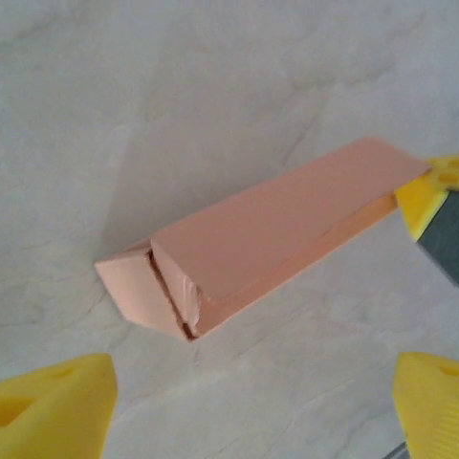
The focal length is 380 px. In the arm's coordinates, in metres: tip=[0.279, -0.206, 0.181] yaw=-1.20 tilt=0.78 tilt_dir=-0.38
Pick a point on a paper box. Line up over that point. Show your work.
Paper box: pixel (208, 265)
Spot straight below the gripper: (99, 308)
Gap right in the picture ≈ 0.010 m
Gap up in the picture ≈ 0.026 m
Picture right, in the arm's axes = (cos(yaw), sin(yaw)) = (cos(-1.20), sin(-1.20)) = (0.362, -0.932)
Picture up, in the arm's axes = (-sin(yaw), cos(yaw)) = (0.932, 0.362)
Move = gap right · picture right + gap up · picture up = 0.010 · (0.362, -0.932) + 0.026 · (0.932, 0.362) = (0.028, 0.000) m
Goal = tip + move = (0.279, -0.206) + (0.028, 0.000) = (0.307, -0.206) m
Distance to move = √(0.028² + 0.000²) = 0.028 m
Lined up before the move (within 0.02 m)? 0.028 ≥ 0.02, so no
